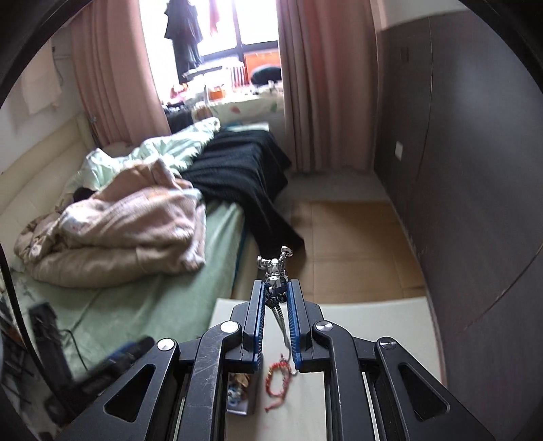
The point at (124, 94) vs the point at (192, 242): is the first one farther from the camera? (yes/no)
Yes
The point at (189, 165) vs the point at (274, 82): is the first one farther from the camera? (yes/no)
No
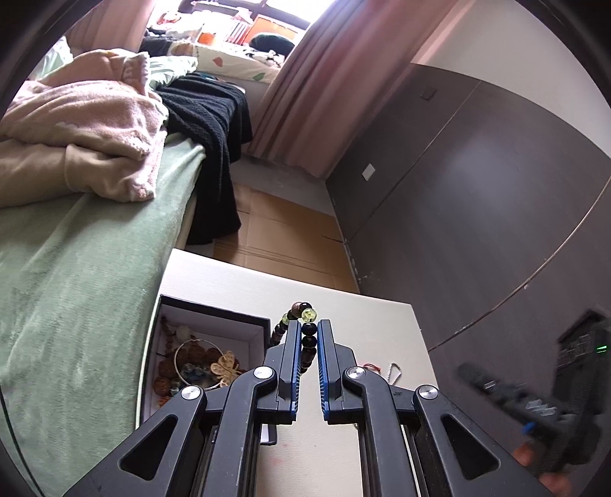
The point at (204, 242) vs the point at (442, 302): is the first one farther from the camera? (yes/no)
Yes
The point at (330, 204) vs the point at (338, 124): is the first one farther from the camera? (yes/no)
Yes
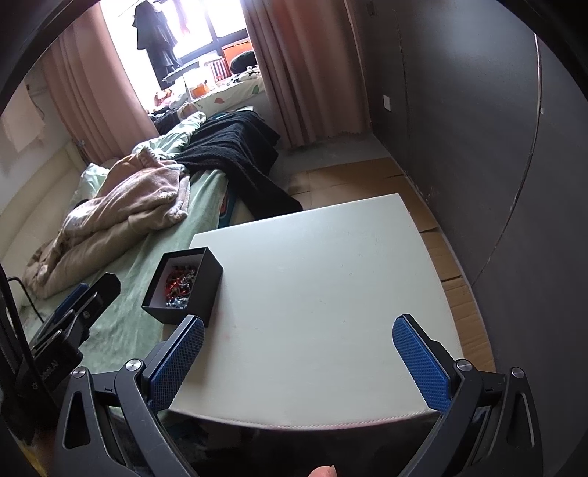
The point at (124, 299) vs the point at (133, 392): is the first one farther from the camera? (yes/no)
Yes
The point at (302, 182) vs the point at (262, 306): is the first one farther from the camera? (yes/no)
Yes
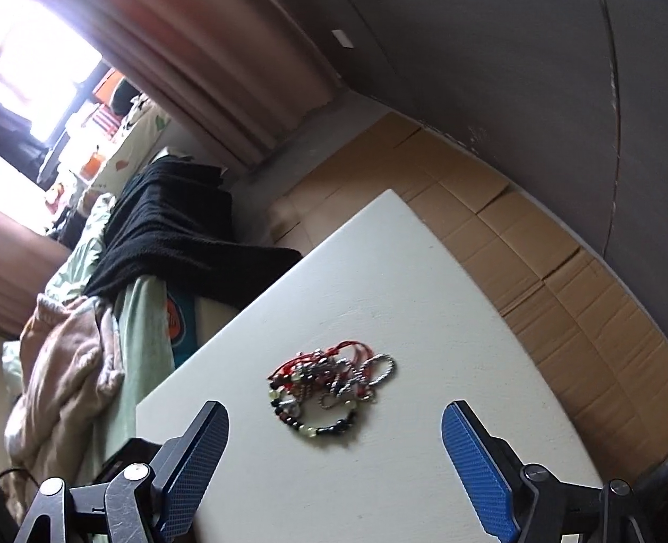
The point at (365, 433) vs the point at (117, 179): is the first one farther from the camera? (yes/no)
No
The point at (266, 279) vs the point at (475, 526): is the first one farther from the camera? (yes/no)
Yes
